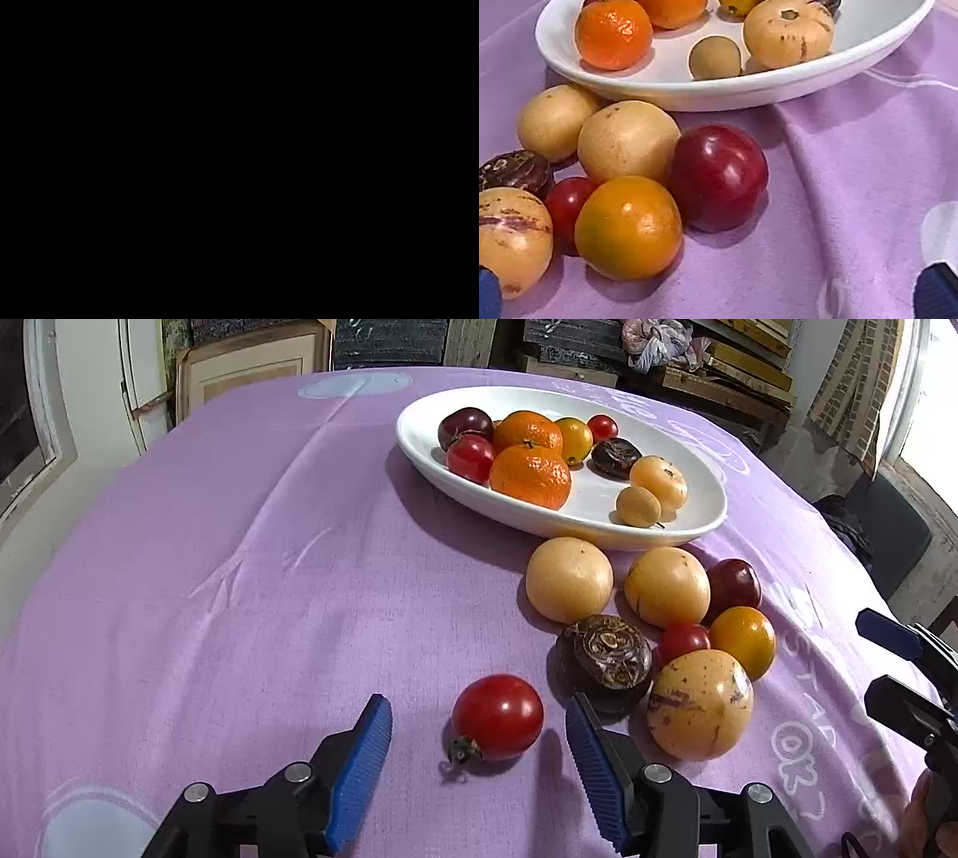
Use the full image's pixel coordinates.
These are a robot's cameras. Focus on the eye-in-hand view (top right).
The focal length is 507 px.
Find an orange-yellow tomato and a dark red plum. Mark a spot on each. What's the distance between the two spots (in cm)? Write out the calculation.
Orange-yellow tomato: at (629, 227), depth ≈ 16.9 cm
Dark red plum: at (719, 176), depth ≈ 18.4 cm
Difference in the image plane ≈ 3.5 cm
Depth difference = 18.4 − 16.9 = 1.5 cm
Straight-line distance = √(difference in the image plane² + depth difference²) = √(3.5² + 1.5²) = 3.8 cm
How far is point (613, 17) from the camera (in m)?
0.280
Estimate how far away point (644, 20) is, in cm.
28.9
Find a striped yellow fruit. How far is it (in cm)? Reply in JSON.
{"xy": [503, 233], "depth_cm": 16.6}
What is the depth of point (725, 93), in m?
0.219
